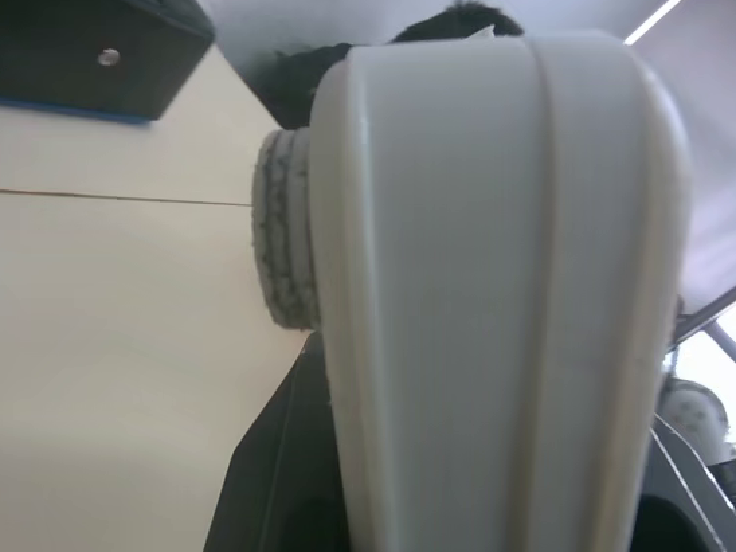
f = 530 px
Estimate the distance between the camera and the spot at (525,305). About 0.057m.
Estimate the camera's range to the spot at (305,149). About 0.064m.
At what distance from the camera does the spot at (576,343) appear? About 0.057m.
